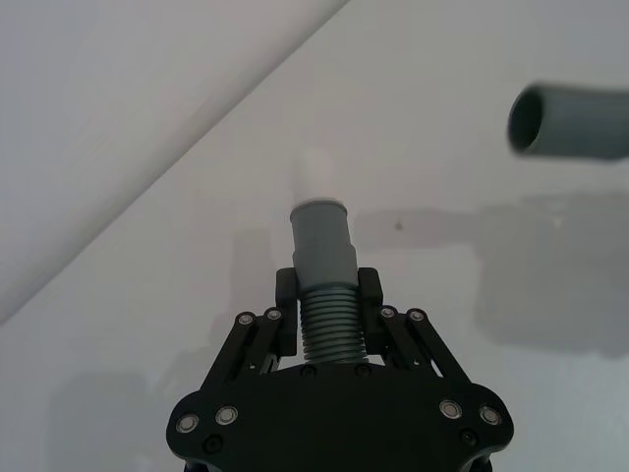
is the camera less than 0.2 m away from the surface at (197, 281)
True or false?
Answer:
False.
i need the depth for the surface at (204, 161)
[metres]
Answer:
Roughly 0.290 m from the viewpoint.
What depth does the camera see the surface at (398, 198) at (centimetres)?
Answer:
I'd estimate 26.0 cm.
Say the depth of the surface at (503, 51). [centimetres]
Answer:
The depth is 32.1 cm.
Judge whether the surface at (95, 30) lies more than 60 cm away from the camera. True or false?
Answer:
False.
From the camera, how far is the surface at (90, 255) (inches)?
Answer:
It's 10.3 in away.
